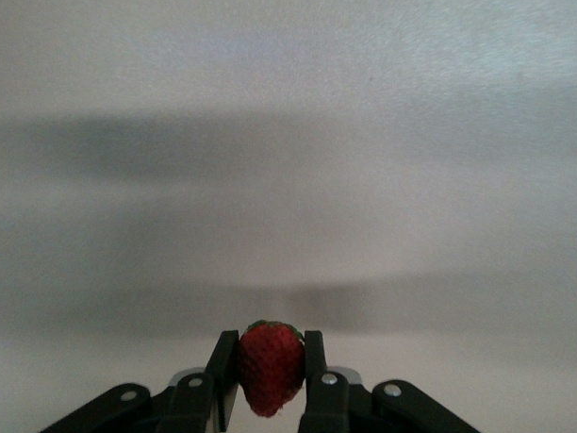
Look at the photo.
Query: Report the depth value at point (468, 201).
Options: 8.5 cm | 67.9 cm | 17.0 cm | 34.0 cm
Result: 17.0 cm
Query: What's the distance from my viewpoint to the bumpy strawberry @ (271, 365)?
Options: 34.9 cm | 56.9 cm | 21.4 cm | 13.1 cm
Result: 13.1 cm
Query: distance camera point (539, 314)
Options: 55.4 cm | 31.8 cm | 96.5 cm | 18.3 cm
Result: 18.3 cm
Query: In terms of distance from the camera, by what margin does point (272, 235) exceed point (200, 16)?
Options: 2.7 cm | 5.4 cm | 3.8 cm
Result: 2.7 cm
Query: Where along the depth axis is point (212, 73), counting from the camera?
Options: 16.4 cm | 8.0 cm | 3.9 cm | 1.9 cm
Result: 16.4 cm
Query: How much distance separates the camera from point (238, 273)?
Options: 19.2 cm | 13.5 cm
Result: 19.2 cm
